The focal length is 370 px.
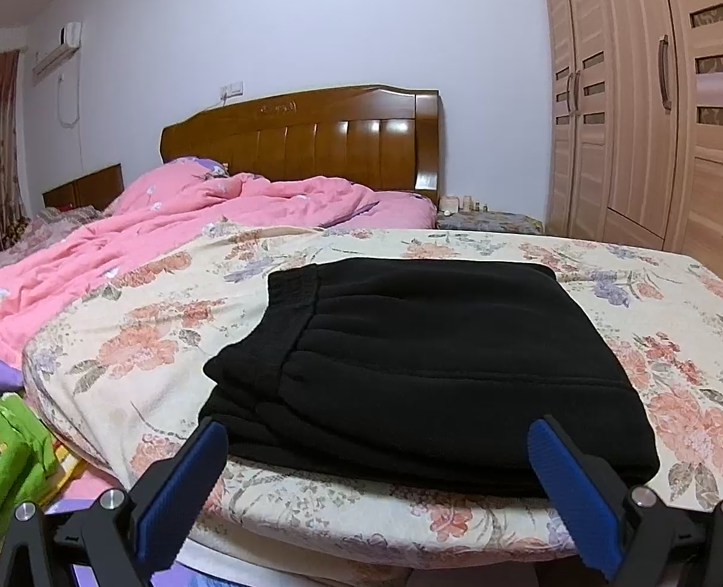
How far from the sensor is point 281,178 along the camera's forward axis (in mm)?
1914

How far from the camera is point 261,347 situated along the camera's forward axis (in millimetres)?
237

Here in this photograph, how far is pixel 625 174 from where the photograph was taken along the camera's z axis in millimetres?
889

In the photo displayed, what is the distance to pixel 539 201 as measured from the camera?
6.056 ft

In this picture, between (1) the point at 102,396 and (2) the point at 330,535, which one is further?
(1) the point at 102,396

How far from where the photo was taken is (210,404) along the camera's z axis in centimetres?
22.8

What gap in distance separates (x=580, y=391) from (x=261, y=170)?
2028 mm

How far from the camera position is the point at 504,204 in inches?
75.16

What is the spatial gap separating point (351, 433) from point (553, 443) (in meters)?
0.12

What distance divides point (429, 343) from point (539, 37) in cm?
209.3

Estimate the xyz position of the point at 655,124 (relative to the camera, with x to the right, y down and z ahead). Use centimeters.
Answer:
(77.2, -47.7, 66.2)

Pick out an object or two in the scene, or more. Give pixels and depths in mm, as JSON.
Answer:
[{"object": "black pants", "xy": [428, 368], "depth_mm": 218}, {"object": "floral board", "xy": [677, 309], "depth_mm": 370}]

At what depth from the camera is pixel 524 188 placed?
1.84 m

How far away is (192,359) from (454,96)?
1913 millimetres

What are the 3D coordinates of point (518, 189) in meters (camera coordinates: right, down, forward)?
(0.861, -0.594, 1.851)

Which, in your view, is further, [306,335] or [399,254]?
[399,254]

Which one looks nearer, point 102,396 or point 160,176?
point 102,396

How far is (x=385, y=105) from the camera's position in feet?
5.76
